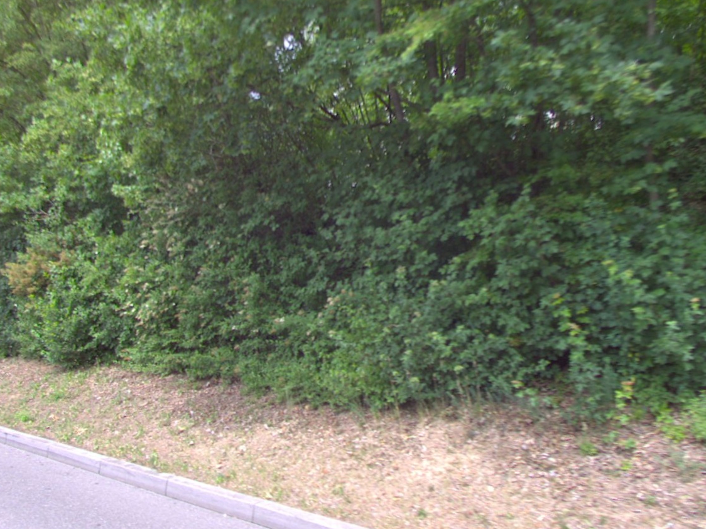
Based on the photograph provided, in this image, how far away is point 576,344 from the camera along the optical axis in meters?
4.51

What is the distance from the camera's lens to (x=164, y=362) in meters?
7.90

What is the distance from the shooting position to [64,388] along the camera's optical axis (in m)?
7.91

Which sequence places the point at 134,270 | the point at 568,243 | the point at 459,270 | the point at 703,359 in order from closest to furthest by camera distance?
1. the point at 703,359
2. the point at 568,243
3. the point at 459,270
4. the point at 134,270

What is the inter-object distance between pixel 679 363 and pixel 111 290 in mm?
6747

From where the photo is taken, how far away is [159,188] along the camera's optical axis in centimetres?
767

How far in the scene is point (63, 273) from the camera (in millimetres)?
8700

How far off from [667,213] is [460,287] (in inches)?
56.4

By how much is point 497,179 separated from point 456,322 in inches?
44.0

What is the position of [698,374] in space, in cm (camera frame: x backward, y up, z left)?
(-434, -71, -226)

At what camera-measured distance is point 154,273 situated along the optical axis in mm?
7748

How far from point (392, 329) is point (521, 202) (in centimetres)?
136

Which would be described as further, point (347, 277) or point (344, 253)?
point (347, 277)

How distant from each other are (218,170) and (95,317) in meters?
3.34

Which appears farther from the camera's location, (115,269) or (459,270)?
(115,269)

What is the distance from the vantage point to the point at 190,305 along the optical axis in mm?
7322

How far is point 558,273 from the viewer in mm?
4699

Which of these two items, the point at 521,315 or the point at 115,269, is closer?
the point at 521,315

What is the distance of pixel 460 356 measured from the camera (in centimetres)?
496

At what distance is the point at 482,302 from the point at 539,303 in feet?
1.35

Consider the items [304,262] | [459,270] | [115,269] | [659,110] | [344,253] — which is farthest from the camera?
[115,269]

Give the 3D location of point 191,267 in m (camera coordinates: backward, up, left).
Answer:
(-7.46, -0.03, 1.96)

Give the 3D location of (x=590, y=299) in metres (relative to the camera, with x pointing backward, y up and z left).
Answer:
(-5.73, -0.31, -2.07)
